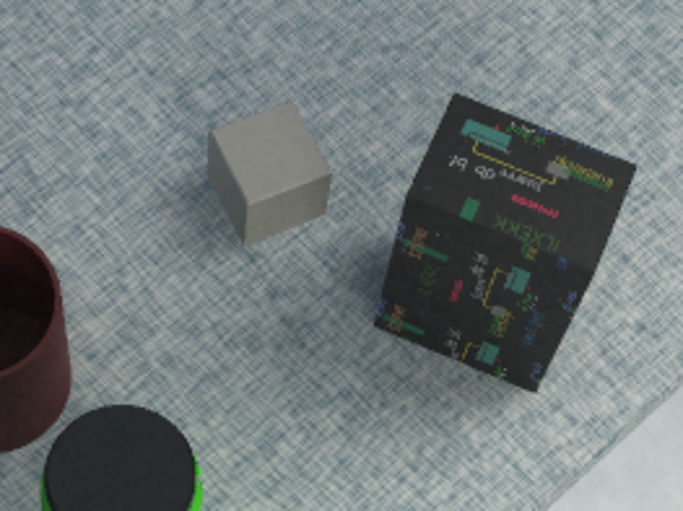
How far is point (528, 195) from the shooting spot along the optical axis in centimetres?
85.3

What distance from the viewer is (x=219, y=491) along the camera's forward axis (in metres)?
0.931

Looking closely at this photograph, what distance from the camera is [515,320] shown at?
0.908 metres

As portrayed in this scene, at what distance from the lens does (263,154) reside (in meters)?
0.967

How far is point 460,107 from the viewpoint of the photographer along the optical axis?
87.2 centimetres

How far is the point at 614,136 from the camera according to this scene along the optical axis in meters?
1.053

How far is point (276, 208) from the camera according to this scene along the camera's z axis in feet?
3.192

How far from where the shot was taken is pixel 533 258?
848 mm

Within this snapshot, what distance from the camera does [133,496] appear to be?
2.539ft
